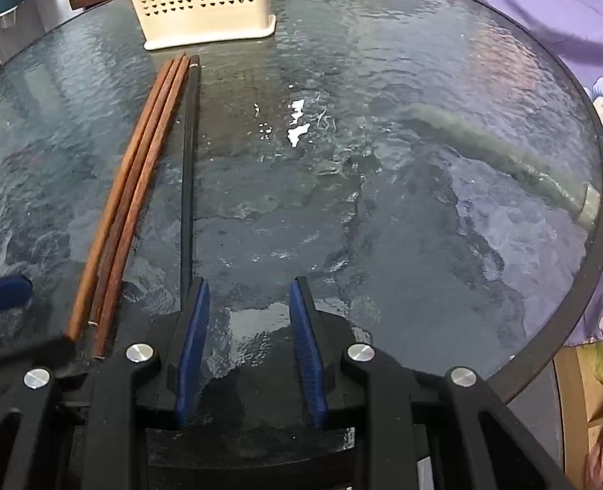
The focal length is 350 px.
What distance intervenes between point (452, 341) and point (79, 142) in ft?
0.845

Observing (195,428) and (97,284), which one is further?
(97,284)

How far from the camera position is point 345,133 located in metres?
0.198

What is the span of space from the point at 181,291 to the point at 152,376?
73 millimetres

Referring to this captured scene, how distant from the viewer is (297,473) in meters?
0.101

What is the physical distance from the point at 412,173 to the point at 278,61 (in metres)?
0.155

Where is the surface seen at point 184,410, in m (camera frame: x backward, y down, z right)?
(-0.066, 0.037, -0.024)

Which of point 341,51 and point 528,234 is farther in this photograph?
point 341,51

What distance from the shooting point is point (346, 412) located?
7.0 cm

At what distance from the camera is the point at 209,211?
6.54 inches

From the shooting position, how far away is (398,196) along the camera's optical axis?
170mm

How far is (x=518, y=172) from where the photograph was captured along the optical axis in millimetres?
178

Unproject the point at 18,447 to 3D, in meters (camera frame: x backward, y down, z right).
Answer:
(-0.038, 0.039, -0.047)

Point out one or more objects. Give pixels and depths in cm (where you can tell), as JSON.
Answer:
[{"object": "round glass table", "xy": [390, 194]}, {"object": "black chopstick", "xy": [188, 170], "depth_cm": 18.2}]

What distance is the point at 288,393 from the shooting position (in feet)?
0.388

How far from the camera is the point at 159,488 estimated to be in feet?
0.308

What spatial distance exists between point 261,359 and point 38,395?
0.274 ft

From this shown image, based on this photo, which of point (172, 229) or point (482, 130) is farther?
point (482, 130)
